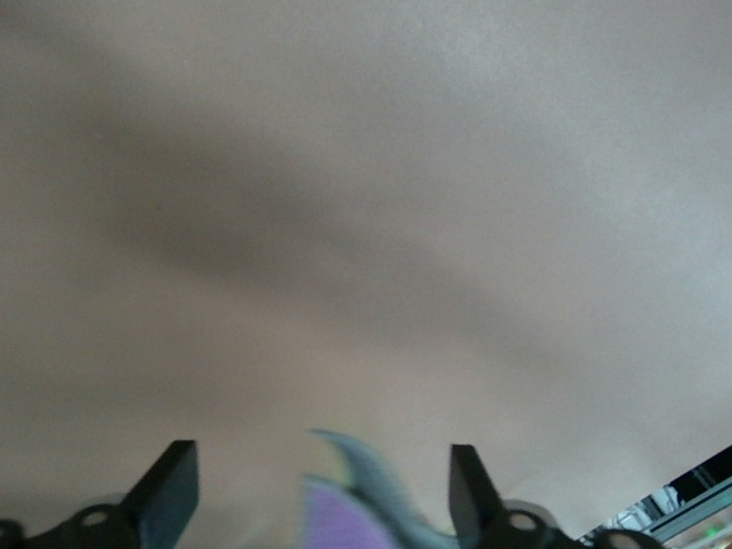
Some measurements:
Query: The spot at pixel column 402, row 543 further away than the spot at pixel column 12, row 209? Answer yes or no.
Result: no
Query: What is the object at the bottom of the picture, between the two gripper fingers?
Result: It is a blurry purple and blue-green object with a curved, pointed tip.
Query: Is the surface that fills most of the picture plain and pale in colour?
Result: Yes, it is.
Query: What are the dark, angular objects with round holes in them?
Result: The gripper's fingers
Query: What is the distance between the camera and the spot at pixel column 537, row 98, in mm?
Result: roughly 386 mm
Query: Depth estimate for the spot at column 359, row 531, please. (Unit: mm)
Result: roughly 215 mm
